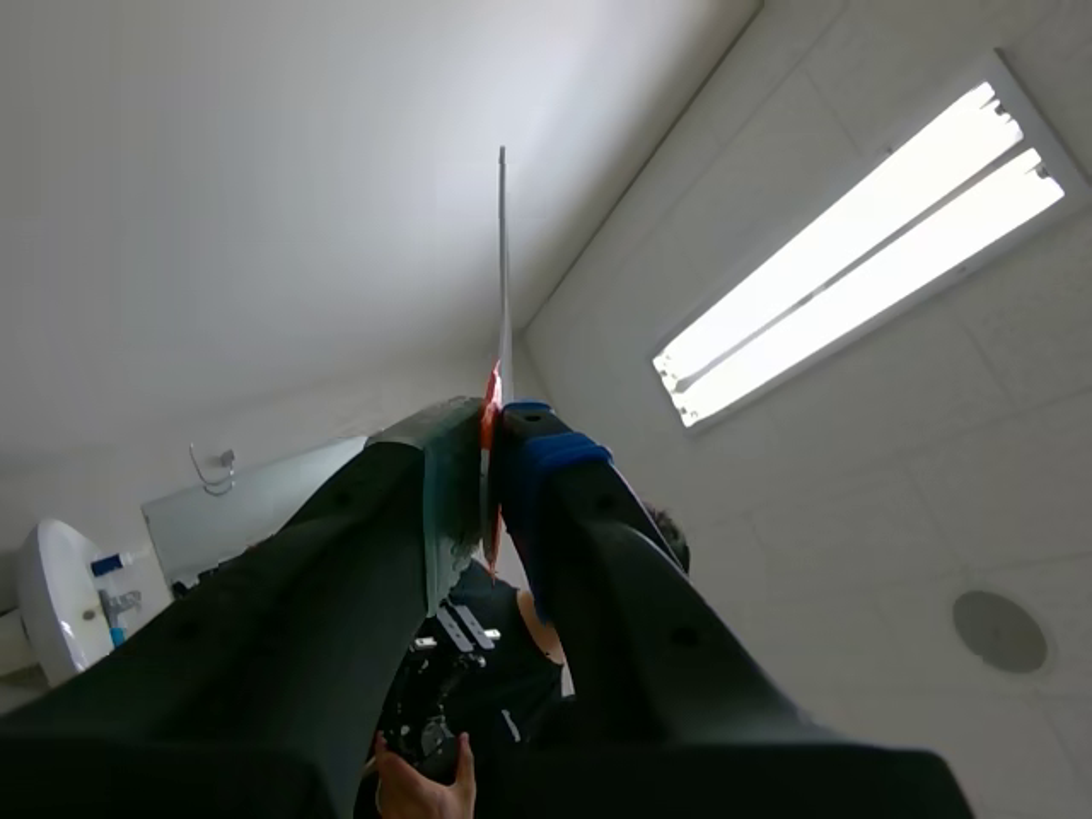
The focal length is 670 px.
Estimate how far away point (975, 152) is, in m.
1.125
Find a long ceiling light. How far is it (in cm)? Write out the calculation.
Position in the image: (853, 256)
Opposite edges: (823, 215), (887, 310)
Size in pixels = √((887 − 823)² + (310 − 215)²) = 115 px
True size ≈ 24.1 cm
Depth = focal length × true size ÷ size in pixels = 670 × 24.1 ÷ 115 = 140.4 cm
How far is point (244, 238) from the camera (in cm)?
145.0
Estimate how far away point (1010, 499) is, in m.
1.266
